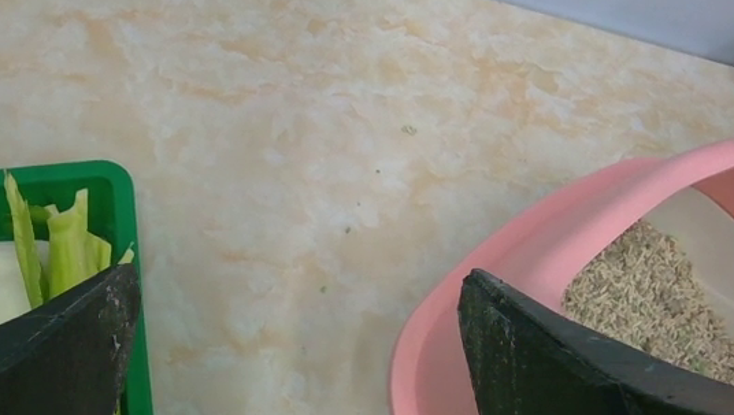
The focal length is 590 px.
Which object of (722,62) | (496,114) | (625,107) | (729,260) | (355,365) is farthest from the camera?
(722,62)

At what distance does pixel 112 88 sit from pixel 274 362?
23.3 cm

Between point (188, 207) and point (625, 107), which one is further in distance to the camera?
point (625, 107)

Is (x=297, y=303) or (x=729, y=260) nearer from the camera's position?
(x=297, y=303)

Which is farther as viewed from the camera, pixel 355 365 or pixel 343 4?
pixel 343 4

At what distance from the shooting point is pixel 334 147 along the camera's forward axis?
446 millimetres

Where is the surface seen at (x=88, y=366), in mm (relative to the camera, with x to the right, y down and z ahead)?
(-54, 31, 108)

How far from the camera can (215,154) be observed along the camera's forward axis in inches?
16.44

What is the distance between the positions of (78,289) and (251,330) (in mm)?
258

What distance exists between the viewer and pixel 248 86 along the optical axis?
452 mm

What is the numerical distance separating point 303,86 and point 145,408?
275mm

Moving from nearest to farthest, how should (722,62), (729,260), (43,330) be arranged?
1. (43,330)
2. (729,260)
3. (722,62)

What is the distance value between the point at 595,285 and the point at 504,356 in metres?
0.321

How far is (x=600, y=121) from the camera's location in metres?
0.528

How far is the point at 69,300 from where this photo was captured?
4.30 inches

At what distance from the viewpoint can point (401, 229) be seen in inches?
16.95

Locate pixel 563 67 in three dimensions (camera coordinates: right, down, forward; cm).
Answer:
(17.1, -12.4, 54.7)

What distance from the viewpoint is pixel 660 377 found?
8.7 cm

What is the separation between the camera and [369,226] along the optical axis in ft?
1.391

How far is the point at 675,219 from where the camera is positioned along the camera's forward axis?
1.391ft

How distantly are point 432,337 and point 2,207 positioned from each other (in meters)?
0.249

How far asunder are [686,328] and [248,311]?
0.297m

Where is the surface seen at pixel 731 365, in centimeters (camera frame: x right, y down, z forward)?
(24.4, 10.7, 43.0)
